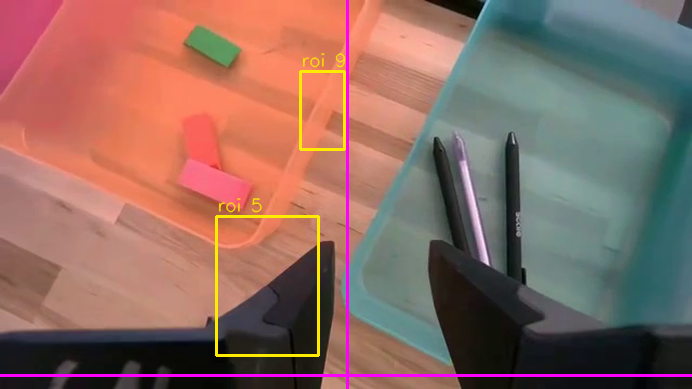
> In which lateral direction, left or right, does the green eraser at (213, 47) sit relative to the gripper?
It's left for the green eraser at (213, 47).
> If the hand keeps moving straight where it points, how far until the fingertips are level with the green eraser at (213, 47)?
Roughly 9 inches ahead of the tips.
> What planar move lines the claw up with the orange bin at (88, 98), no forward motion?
I'd say 9 inches left and 1 inch up.
